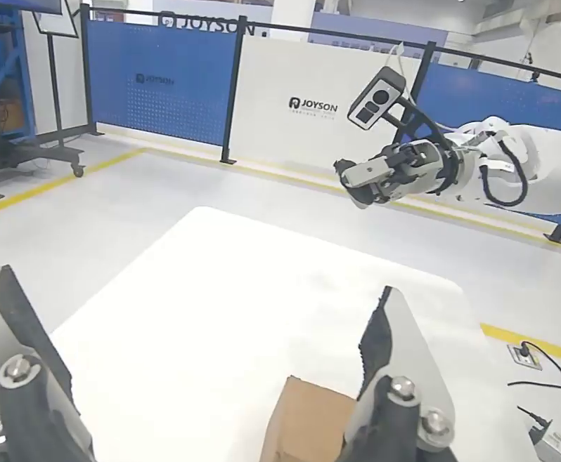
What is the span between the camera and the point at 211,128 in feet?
10.703

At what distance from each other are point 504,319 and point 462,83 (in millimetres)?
1795

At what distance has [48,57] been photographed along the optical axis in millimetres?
2538

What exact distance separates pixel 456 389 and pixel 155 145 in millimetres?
3539

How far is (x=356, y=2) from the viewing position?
5.725m

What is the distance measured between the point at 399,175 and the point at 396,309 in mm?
318

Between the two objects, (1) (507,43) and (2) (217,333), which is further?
(1) (507,43)

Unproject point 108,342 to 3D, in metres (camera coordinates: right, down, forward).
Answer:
(-0.207, 0.135, 0.368)

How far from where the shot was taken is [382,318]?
4.42 inches

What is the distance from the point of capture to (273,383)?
385 mm

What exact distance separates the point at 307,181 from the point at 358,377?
2890 millimetres

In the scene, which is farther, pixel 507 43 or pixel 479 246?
pixel 507 43

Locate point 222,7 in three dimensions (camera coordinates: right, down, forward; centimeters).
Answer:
(-63.2, -244.3, 385.5)

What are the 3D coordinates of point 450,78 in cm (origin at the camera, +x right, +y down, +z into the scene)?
(122.8, -110.6, 280.8)

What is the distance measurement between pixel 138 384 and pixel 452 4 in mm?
6780

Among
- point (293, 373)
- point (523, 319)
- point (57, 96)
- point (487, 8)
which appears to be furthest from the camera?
point (487, 8)

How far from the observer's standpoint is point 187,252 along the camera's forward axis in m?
0.603

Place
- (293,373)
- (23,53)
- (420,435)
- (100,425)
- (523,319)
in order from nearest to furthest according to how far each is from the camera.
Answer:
(420,435) < (100,425) < (293,373) < (523,319) < (23,53)

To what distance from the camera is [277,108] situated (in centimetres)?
308.0

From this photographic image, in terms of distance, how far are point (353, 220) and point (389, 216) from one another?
0.389m

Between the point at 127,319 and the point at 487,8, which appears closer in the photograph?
the point at 127,319

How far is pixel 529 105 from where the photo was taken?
2798mm

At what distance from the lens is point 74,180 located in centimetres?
228.1
